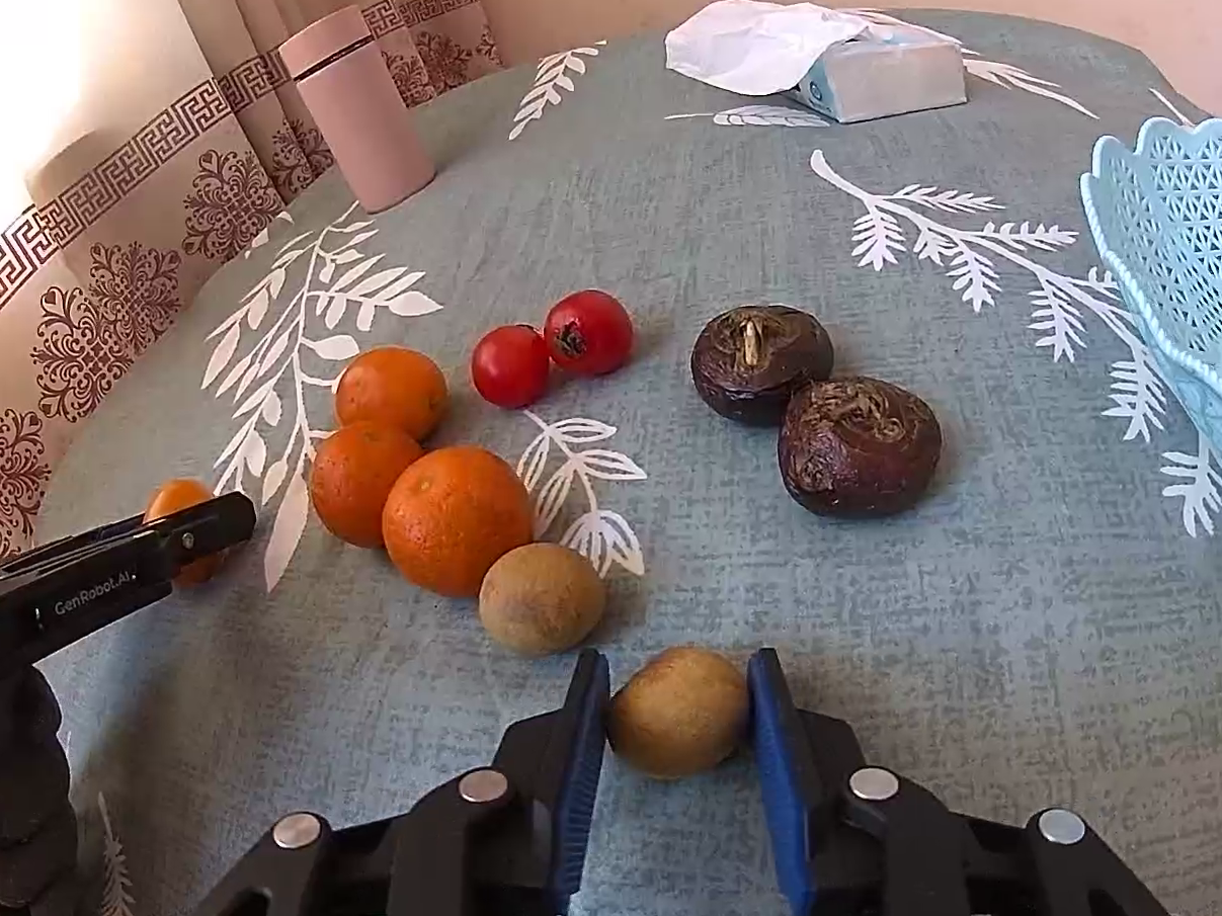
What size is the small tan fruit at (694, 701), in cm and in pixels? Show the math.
Real span ~ 2.6 cm
Opposite edges: (632, 764), (732, 664)
Apparent span = sqrt((732 - 632)**2 + (764 - 664)**2) = 141 px
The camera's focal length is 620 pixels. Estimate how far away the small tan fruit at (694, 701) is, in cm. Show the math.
Depth = focal length * real span / apparent span = 620 * 2.6 / 141 = 11.4 cm
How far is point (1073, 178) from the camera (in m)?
0.215
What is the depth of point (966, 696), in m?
0.114
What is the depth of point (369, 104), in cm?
32.6
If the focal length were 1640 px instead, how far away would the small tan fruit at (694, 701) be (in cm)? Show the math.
Depth = focal length * real span / apparent span = 1640 * 2.6 / 141 = 30.2 cm
